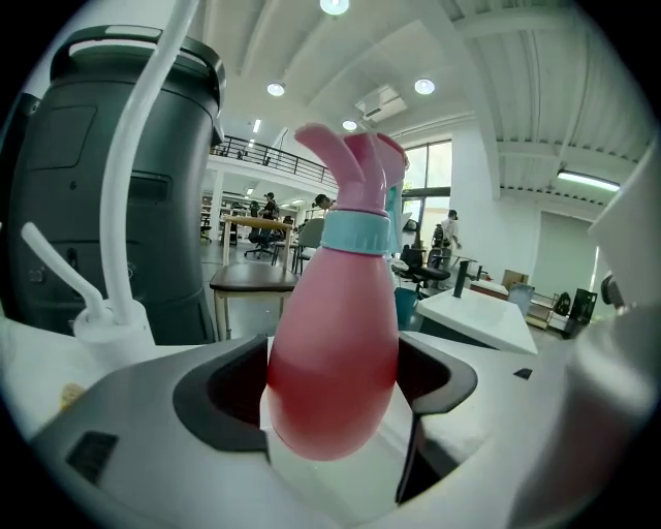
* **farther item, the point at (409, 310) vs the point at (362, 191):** The point at (409, 310)
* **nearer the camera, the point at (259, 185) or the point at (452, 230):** The point at (452, 230)
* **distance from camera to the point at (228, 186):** 4.8 m
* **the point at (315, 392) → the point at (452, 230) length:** 4.4 m
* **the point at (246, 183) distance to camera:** 4.9 m
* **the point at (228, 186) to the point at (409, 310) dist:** 6.5 m
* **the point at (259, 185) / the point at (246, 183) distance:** 0.5 m
